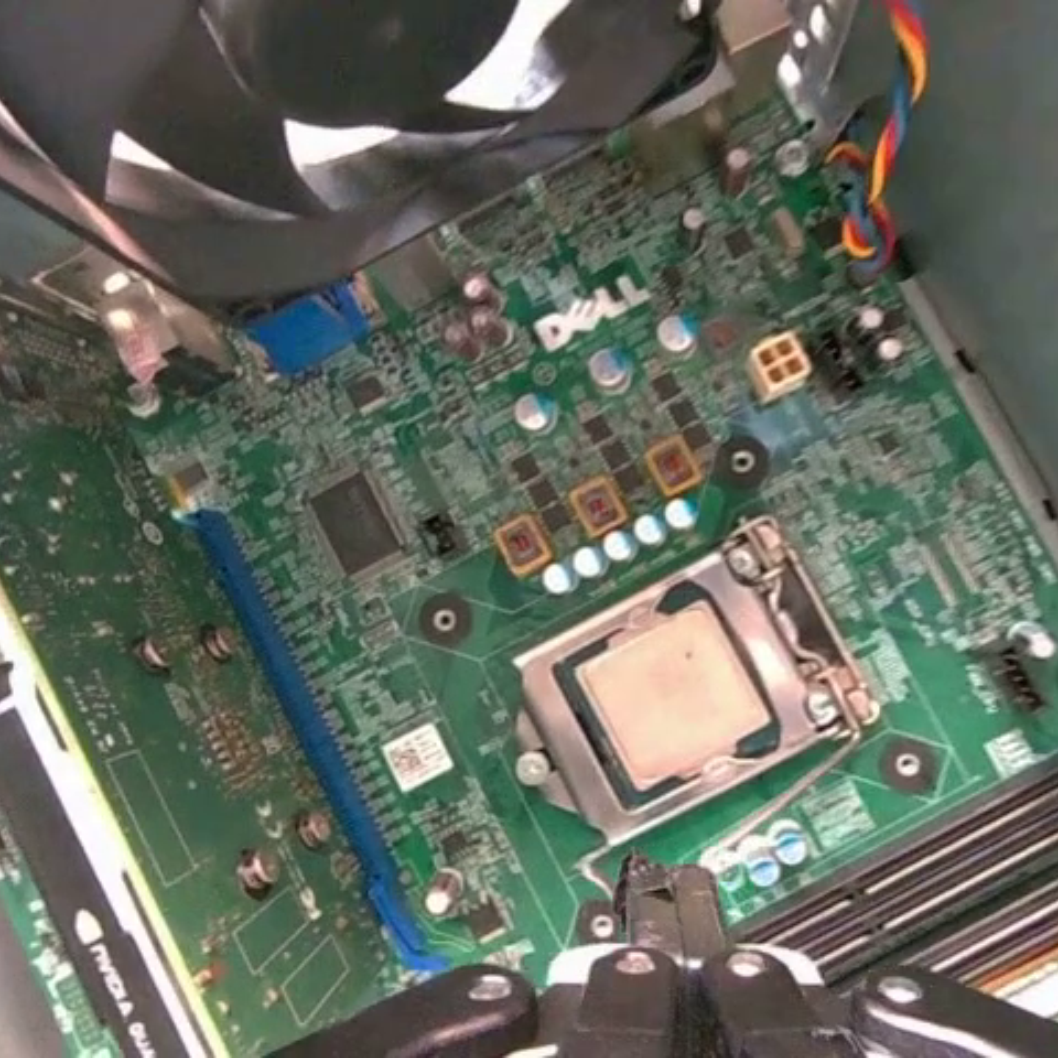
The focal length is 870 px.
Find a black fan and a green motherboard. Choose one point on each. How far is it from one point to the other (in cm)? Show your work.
Black fan: pixel (27, 89), depth ~ 9.4 cm
Green motherboard: pixel (424, 494), depth ~ 19.7 cm
Offset across the image ~ 4.4 cm
Depth offset = 19.7 - 9.4 = 10.3 cm
Straight-line distance = sqrt(offset across the image**2 + depth offset**2) = sqrt(4.4**2 + 10.3**2) = 11.2 cm
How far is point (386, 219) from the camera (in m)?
0.15
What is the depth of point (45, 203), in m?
0.10
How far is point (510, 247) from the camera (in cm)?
19.9
